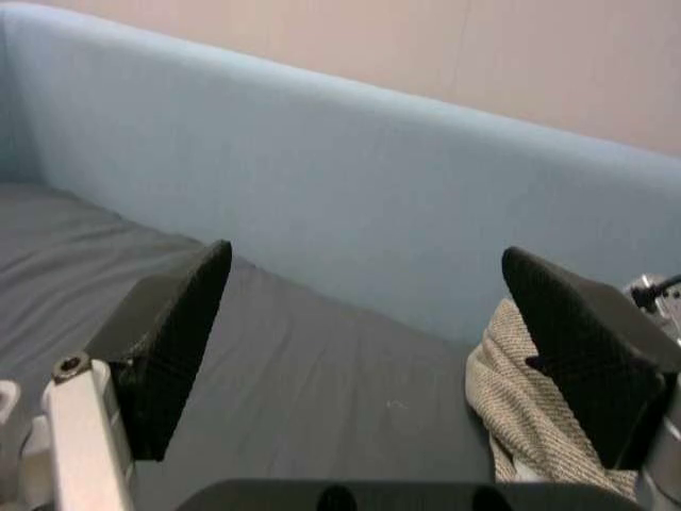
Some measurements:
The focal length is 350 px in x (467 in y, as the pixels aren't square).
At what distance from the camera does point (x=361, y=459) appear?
43.6 centimeters
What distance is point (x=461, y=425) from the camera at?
51.3 centimeters
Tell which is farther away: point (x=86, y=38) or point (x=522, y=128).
point (x=86, y=38)
